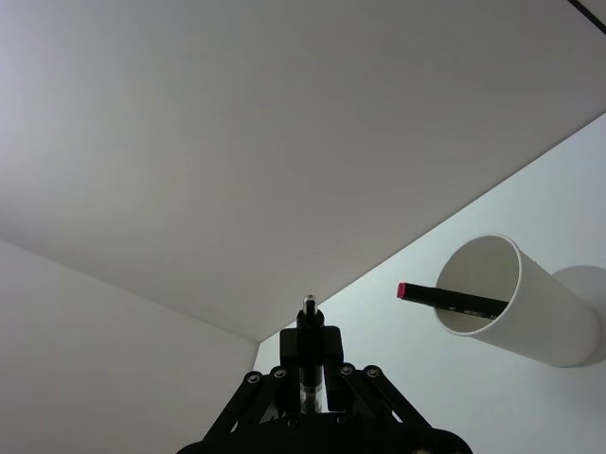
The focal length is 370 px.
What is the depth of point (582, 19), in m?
0.33
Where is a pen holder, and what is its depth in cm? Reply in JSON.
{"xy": [511, 303], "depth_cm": 25.7}
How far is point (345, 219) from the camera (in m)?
0.59
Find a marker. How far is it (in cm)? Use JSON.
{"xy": [452, 301], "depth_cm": 31.5}
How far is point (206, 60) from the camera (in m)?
0.42
